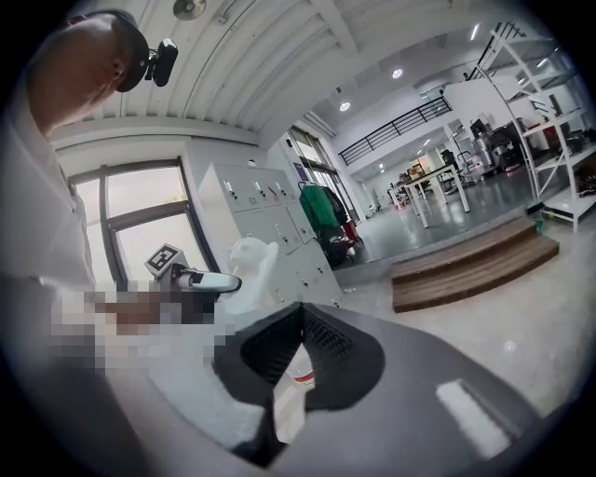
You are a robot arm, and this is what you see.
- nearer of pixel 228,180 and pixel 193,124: pixel 228,180
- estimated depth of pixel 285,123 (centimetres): 169
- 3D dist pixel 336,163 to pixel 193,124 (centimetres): 556
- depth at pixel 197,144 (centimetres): 119
